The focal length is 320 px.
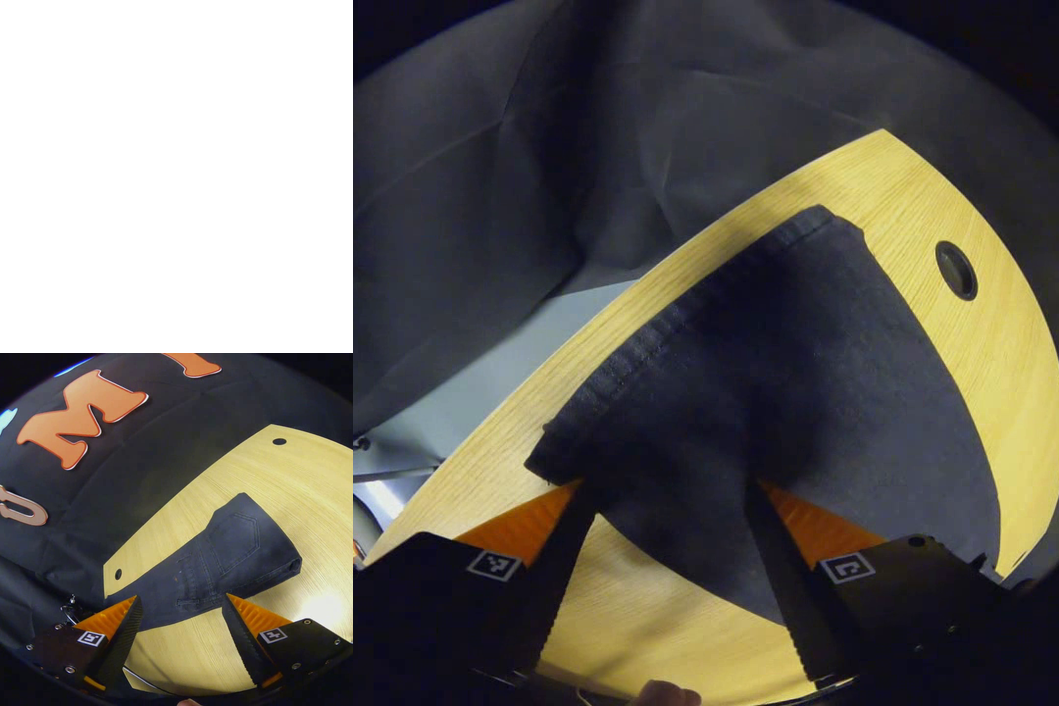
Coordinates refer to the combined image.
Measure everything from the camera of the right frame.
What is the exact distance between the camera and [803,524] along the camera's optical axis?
0.321 ft

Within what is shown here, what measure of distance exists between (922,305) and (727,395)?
5.59 inches

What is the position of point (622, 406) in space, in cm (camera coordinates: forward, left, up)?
(12.4, 3.4, -2.5)

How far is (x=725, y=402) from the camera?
0.433 ft

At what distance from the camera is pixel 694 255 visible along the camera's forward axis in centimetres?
13.7

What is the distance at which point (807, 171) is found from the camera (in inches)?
6.31

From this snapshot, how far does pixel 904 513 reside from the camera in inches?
5.54

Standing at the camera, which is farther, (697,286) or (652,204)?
(652,204)

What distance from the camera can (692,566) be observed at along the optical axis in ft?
0.407

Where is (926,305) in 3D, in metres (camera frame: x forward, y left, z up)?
(0.162, -0.141, 0.034)

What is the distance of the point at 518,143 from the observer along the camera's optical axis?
11.17 inches

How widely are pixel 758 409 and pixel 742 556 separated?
0.089 meters

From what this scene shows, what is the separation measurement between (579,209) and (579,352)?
541mm

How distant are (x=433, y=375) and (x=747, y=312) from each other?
3.119ft

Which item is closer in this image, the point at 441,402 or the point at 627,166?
the point at 627,166

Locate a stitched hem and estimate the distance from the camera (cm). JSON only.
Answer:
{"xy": [672, 324], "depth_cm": 12.9}

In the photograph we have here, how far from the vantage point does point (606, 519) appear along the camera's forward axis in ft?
0.397

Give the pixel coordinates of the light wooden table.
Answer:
(987, 343)

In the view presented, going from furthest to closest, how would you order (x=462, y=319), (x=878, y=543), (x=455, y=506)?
(x=462, y=319) > (x=455, y=506) > (x=878, y=543)
